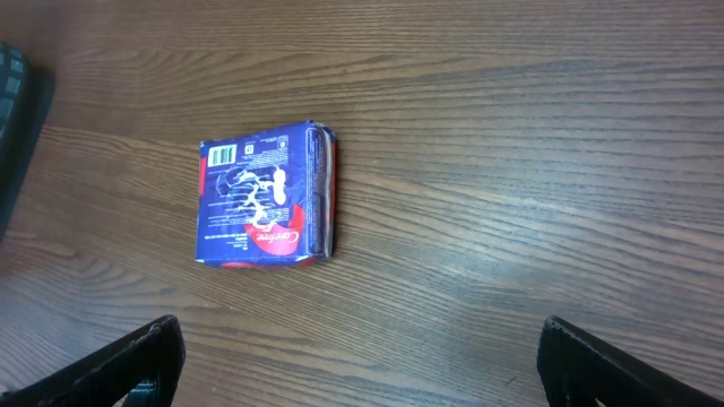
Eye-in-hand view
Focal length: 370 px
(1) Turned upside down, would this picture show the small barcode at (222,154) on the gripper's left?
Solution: No.
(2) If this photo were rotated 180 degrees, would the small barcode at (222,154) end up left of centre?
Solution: No.
